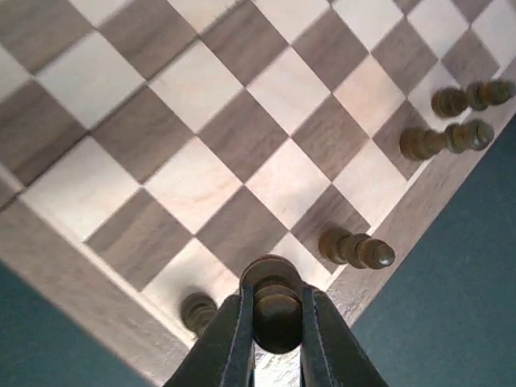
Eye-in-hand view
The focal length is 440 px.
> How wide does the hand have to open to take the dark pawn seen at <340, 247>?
About 1.4 centimeters
